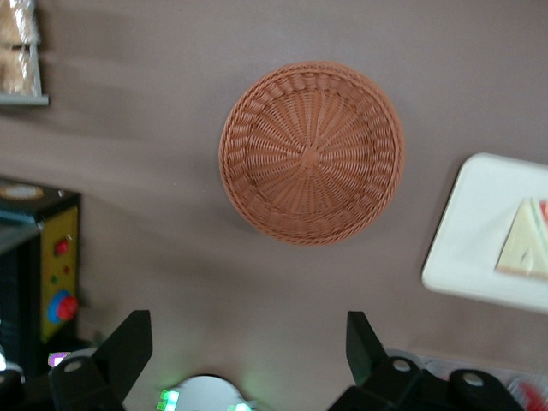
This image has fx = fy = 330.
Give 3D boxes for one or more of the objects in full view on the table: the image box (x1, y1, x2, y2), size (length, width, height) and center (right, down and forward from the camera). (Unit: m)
brown wicker basket: [219, 62, 404, 245], [0.283, 0.283, 0.057], [0.060, -0.078, 0.554] m

